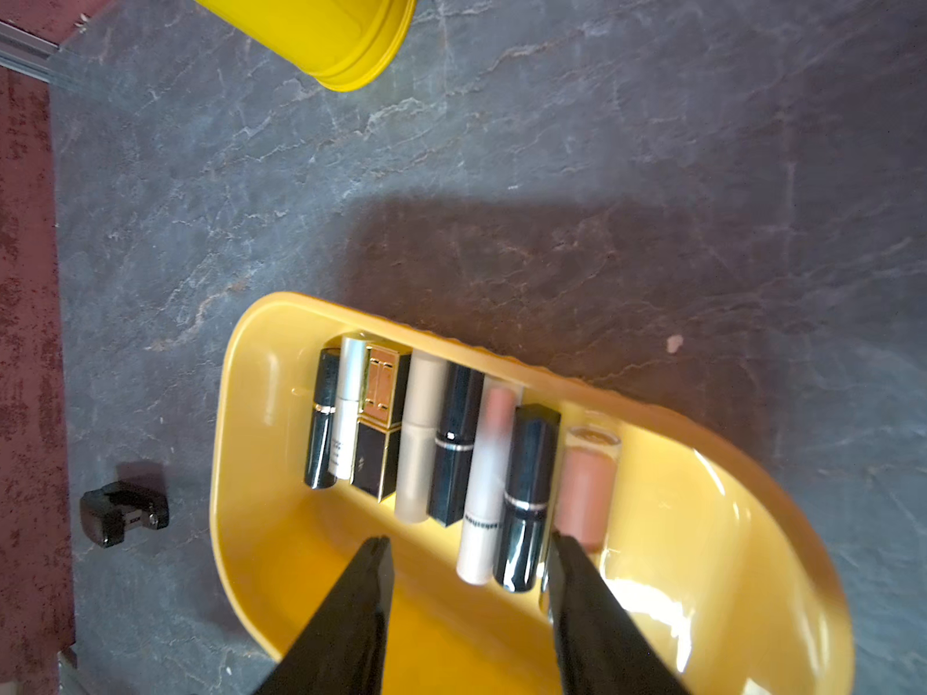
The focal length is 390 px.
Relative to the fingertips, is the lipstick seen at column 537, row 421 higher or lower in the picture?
Higher

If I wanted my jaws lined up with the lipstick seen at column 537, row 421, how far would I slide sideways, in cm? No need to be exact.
3 centimeters right

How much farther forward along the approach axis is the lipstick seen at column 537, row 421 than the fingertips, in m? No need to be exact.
Approx. 0.07 meters

